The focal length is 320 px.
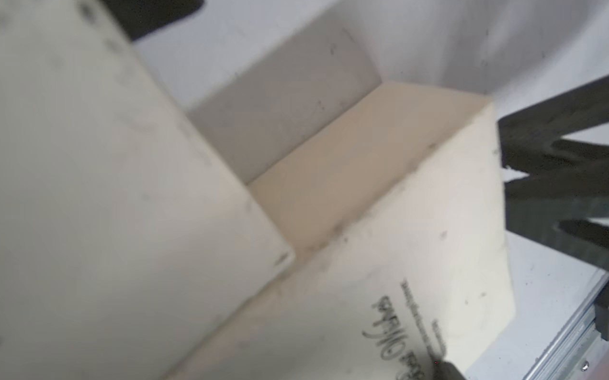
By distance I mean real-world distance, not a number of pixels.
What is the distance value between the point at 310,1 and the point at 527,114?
7.1cm

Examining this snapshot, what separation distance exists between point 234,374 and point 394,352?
0.132 feet

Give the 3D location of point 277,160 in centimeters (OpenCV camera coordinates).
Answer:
(-0.7, -0.7, 8.4)

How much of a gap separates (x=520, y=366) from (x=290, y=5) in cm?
26.8

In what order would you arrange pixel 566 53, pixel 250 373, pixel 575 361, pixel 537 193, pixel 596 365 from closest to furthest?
pixel 250 373
pixel 537 193
pixel 566 53
pixel 575 361
pixel 596 365

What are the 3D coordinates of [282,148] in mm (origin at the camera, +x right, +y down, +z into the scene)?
(-5, -10, 83)

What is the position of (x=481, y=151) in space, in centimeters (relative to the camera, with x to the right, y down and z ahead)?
(3.9, -0.8, 7.0)

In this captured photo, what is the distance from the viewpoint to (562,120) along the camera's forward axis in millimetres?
88

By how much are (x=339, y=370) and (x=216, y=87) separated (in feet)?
0.211

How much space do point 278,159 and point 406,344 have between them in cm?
5.3

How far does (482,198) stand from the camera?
0.075 metres

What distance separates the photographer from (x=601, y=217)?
79 mm

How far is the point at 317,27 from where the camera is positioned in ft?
0.248

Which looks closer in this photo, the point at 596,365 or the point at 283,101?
the point at 283,101

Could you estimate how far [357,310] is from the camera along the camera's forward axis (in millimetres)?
68

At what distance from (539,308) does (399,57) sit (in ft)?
0.657

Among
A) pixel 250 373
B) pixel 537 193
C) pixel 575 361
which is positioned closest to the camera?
pixel 250 373

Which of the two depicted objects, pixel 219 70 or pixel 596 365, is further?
pixel 596 365

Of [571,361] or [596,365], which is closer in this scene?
[571,361]

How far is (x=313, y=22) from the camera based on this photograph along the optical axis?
7.5 cm

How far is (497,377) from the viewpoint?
211 millimetres

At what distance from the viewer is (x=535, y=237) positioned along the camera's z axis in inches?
3.68

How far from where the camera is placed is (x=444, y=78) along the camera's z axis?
0.336 ft
